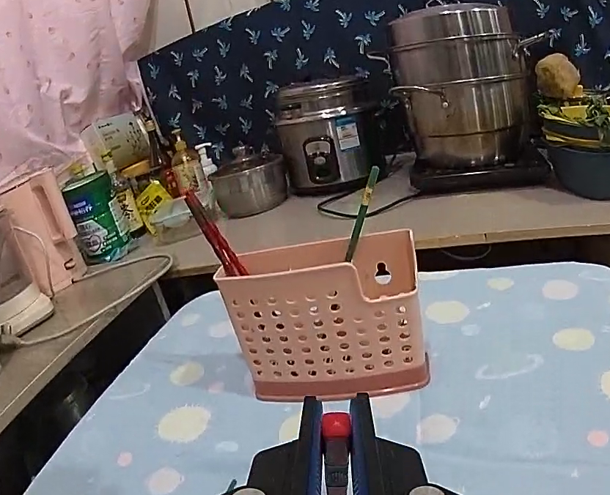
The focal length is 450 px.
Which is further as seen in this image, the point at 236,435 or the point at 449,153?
the point at 449,153

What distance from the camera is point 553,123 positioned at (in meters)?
0.690

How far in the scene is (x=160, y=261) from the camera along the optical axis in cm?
82.8

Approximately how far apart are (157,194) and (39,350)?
651mm

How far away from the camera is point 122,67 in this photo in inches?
48.92

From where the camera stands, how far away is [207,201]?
1.017 m

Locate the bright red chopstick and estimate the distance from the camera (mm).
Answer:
[336, 428], 107 mm

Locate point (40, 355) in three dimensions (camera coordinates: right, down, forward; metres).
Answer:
(-0.396, 0.148, 0.580)

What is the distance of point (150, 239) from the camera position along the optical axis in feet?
3.625

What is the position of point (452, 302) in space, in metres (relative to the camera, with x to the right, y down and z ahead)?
(0.186, 0.068, 0.551)

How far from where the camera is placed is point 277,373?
45.0cm

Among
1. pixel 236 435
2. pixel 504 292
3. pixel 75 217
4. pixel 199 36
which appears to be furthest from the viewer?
pixel 199 36

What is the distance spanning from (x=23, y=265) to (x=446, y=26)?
2.995ft

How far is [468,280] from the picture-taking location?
0.588 metres

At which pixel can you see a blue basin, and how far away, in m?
(602, 174), 0.642 m

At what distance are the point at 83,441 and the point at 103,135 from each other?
39.40 inches

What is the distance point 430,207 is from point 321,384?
481 millimetres

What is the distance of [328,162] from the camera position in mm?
998

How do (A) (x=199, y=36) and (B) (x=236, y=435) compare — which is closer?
(B) (x=236, y=435)
